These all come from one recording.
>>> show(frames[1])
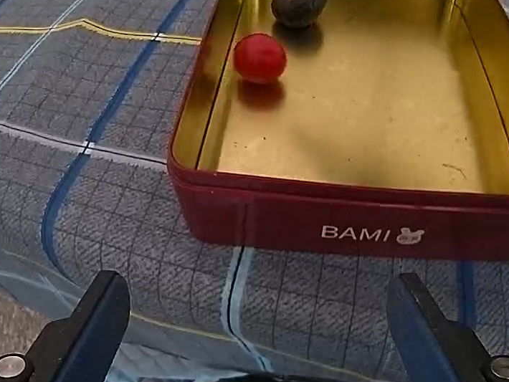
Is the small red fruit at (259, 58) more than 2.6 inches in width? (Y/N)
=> N.
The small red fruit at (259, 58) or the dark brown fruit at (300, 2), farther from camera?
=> The dark brown fruit.
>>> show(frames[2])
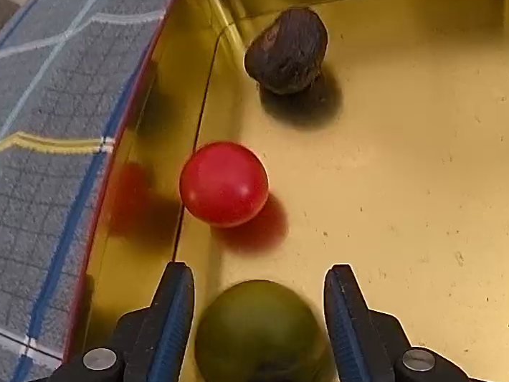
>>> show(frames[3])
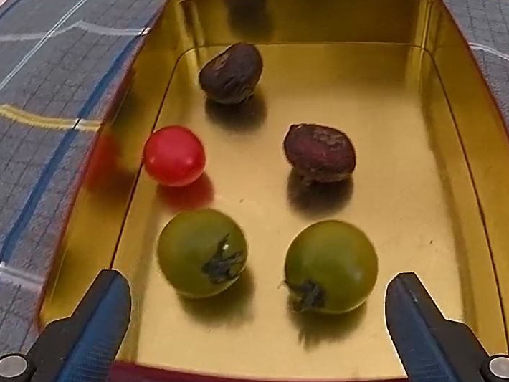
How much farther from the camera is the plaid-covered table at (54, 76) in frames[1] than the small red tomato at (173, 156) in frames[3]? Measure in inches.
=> 3.0 inches.
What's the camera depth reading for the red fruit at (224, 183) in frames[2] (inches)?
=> Roughly 5.8 inches.
